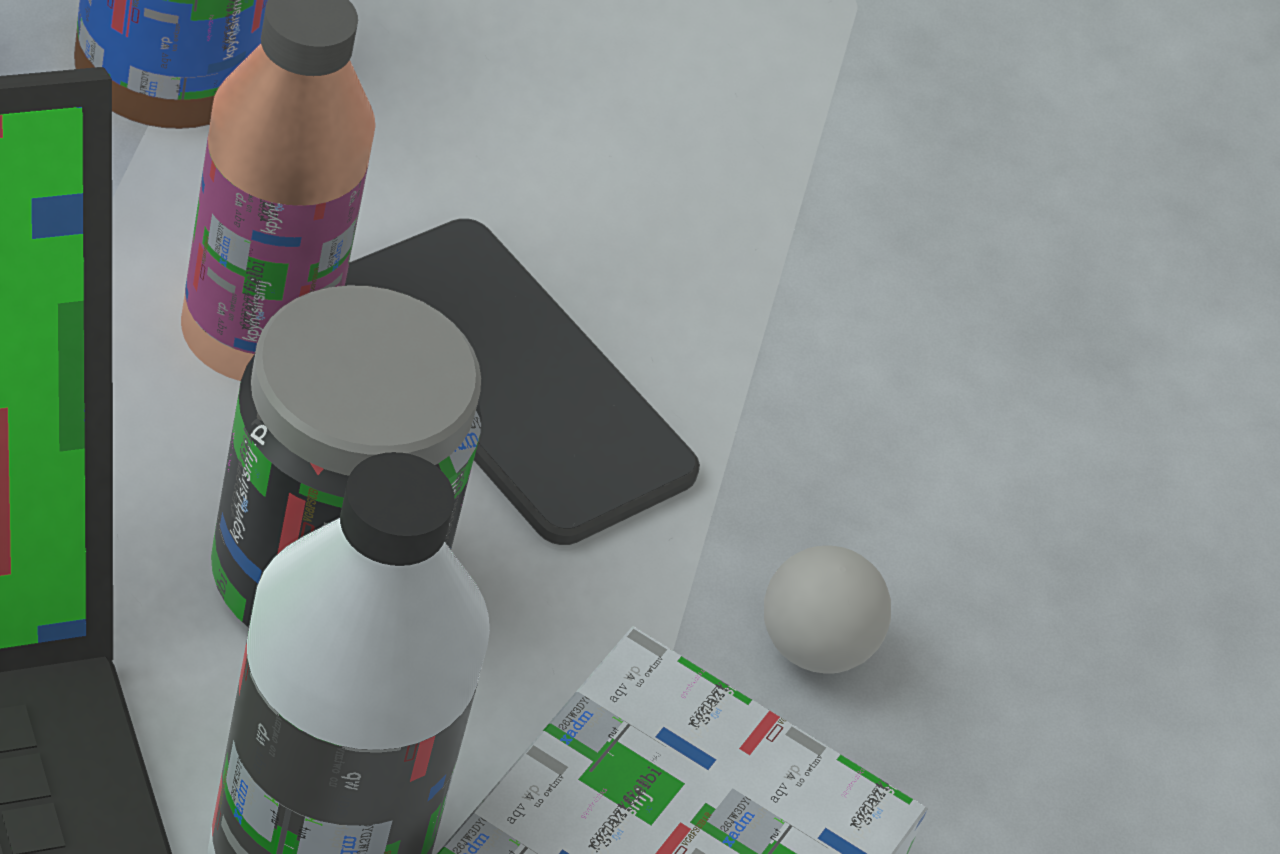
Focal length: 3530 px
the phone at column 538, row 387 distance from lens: 1.239 meters
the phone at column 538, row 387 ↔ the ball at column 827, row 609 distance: 0.146 meters
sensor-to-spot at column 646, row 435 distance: 1.234 meters
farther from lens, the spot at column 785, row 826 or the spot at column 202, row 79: The spot at column 202, row 79
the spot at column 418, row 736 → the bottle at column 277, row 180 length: 0.234 meters
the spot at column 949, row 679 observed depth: 1.199 meters
